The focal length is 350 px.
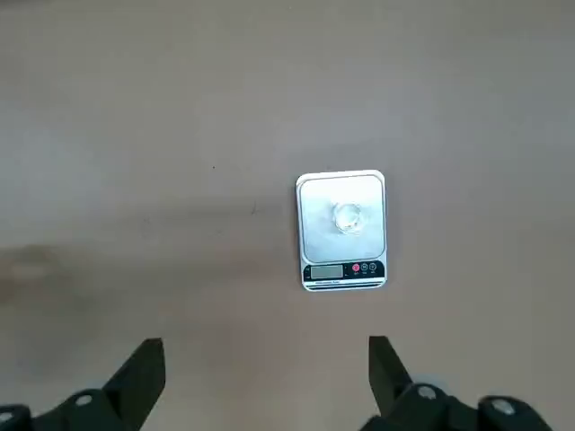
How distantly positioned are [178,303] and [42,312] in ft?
0.822

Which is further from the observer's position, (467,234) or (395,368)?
(467,234)

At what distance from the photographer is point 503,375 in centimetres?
63.4

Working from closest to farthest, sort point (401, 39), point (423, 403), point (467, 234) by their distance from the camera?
point (423, 403) → point (401, 39) → point (467, 234)

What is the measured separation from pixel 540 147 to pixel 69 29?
80.6 cm

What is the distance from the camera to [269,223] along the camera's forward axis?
1.982 ft

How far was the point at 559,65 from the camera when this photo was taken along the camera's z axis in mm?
565

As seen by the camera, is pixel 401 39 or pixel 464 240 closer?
pixel 401 39

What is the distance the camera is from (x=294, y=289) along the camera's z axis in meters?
0.619

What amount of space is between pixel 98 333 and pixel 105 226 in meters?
0.201

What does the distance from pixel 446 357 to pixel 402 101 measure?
0.463 m

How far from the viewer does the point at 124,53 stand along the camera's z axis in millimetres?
569

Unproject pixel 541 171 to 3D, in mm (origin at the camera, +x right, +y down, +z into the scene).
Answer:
(430, -78, 587)

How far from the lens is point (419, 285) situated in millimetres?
615

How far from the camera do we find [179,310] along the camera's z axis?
2.056 feet

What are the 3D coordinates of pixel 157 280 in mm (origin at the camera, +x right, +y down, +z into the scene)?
(-234, 114, 620)

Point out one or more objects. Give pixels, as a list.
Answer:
- clear cup (345, 216)

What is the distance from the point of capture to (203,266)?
0.616 m
